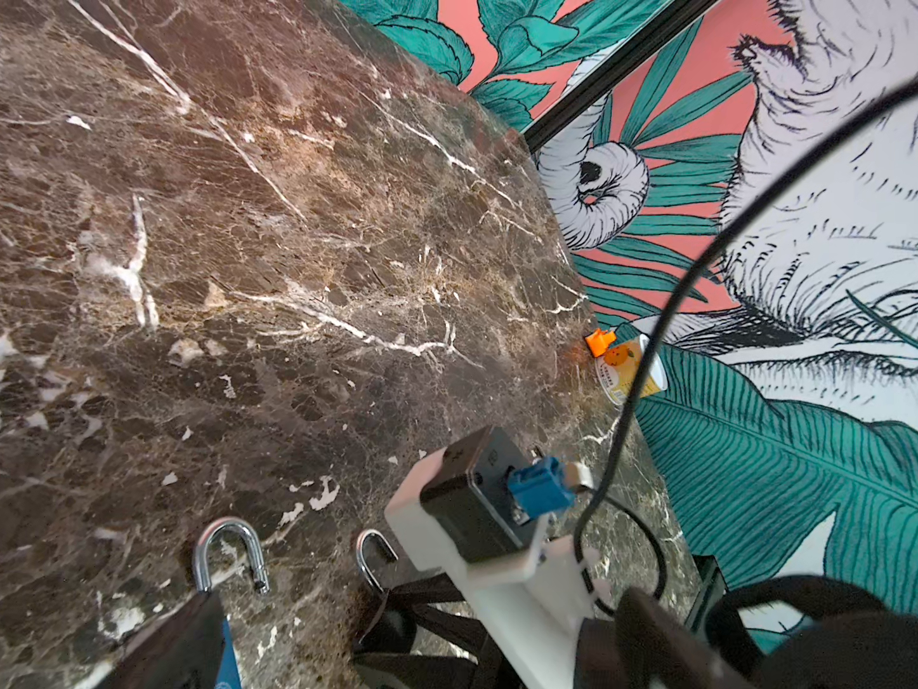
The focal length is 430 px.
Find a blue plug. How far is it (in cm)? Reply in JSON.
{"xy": [536, 494], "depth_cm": 13.3}
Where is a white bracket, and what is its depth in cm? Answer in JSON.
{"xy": [511, 594], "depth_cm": 14.2}
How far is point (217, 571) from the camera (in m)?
0.190
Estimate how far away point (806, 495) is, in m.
0.575
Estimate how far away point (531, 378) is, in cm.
45.4
